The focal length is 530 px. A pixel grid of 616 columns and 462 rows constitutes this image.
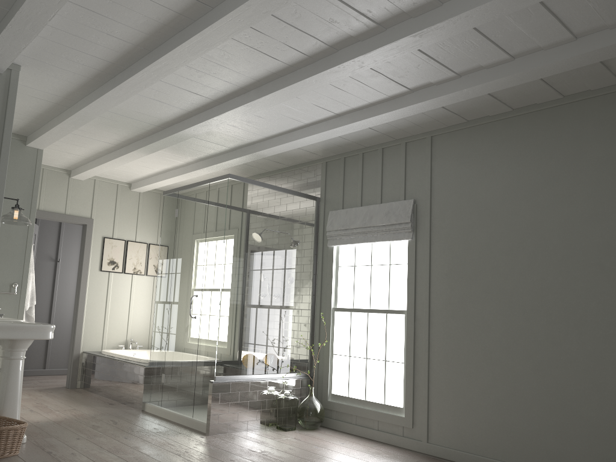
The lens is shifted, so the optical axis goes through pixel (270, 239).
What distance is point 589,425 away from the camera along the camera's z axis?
11.6ft

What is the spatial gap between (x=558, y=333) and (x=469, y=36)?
2141 millimetres

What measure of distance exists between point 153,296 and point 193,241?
2557 mm

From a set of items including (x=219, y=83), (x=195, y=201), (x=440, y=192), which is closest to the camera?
(x=219, y=83)

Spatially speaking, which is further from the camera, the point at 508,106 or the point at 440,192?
the point at 440,192

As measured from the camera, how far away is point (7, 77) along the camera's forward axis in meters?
3.86

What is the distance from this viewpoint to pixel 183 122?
4863 millimetres

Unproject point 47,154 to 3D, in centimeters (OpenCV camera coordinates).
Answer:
(-262, -100, 623)

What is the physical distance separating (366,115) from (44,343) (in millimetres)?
5964

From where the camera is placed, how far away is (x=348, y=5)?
294 centimetres

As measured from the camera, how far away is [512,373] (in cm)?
397

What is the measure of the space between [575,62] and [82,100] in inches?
144

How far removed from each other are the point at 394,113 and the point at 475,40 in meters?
1.01

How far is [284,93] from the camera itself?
3.91 metres

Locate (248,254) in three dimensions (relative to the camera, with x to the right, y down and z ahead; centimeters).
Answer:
(-22, 14, 510)

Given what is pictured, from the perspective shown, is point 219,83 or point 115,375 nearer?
point 219,83

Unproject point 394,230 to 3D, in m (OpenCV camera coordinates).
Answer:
(1.14, -0.08, 4.90)

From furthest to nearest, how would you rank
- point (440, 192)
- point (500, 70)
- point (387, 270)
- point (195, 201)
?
1. point (195, 201)
2. point (387, 270)
3. point (440, 192)
4. point (500, 70)

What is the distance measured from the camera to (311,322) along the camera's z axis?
5.57m

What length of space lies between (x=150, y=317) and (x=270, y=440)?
3.48m

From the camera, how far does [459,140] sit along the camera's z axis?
15.0 feet

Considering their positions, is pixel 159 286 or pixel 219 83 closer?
pixel 219 83

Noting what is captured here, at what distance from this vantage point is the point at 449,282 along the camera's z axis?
4457mm
